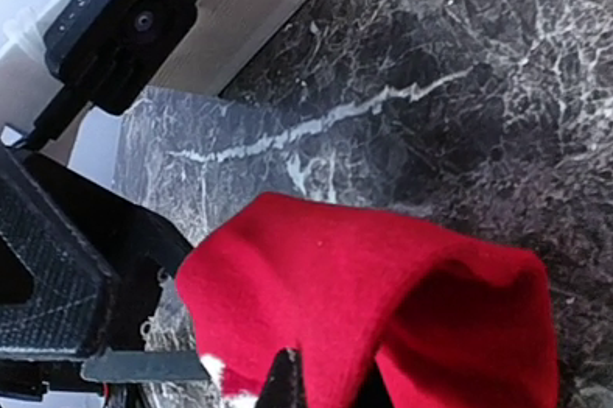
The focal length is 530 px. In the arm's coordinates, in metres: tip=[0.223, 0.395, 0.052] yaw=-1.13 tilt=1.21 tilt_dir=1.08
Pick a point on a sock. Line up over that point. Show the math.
Sock: at (427, 307)
Where the gripper would land: (460, 345)
Gap right in the image ≈ -0.003 m
Gap up in the image ≈ 0.007 m
Image right, in the arm's axes = (cos(yaw), sin(yaw)) = (cos(-1.13), sin(-1.13)) = (0.427, -0.904)
Image up, in the arm's axes = (-sin(yaw), cos(yaw)) = (0.904, 0.427)
Move = gap right × image right + gap up × image up = -0.003 × (0.427, -0.904) + 0.007 × (0.904, 0.427) = (0.005, 0.006) m
Goal = tip + move = (0.223, 0.395) + (0.005, 0.006) = (0.228, 0.401) m
Length of the move = √(0.005² + 0.006²) = 0.008 m
Lined up already (within 0.02 m)? 0.008 < 0.02, so yes
